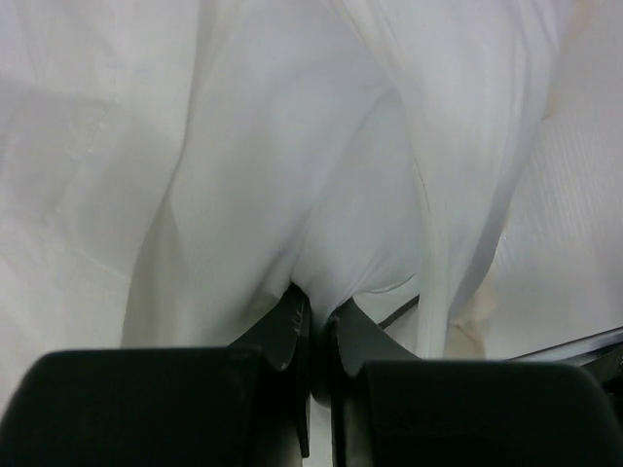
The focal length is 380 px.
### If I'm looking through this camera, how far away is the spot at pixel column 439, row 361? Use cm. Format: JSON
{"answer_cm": 3.4}

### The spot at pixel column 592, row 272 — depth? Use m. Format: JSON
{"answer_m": 0.319}

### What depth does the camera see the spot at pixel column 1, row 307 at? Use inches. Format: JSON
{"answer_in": 10.5}

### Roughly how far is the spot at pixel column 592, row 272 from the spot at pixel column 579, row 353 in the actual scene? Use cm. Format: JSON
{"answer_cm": 7.0}

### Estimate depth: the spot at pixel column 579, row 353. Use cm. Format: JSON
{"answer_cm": 32.3}

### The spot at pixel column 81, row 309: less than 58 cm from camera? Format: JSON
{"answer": true}

